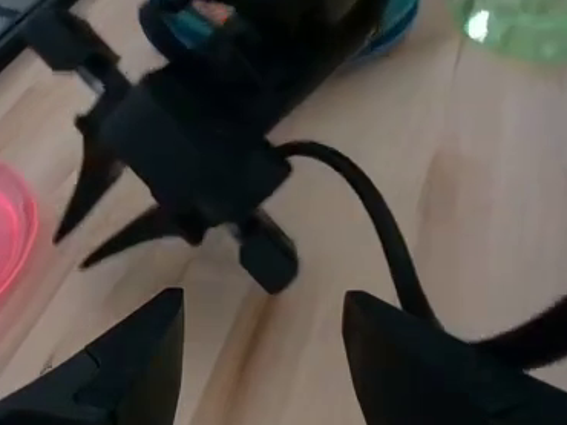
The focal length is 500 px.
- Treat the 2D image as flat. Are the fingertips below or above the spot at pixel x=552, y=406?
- above
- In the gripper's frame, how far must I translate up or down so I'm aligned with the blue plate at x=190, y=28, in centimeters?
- up: 7.5 centimeters
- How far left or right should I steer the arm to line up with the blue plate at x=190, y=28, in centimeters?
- left: 4.4 centimeters
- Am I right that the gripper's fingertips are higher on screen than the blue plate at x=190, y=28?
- no
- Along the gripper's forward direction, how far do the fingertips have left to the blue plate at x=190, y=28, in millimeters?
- 377 millimeters
